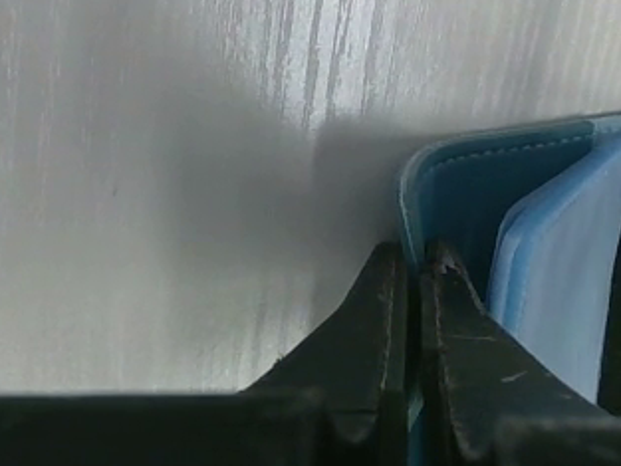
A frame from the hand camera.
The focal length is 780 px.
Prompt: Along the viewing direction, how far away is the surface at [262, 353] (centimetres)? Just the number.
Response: 15.0

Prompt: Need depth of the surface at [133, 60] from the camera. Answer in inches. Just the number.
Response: 4.5

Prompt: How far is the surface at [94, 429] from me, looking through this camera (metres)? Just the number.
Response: 0.036

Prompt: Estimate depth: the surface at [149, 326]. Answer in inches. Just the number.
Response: 5.4

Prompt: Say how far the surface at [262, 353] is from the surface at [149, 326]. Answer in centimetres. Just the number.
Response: 2.3

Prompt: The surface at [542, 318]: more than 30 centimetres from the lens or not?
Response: No.

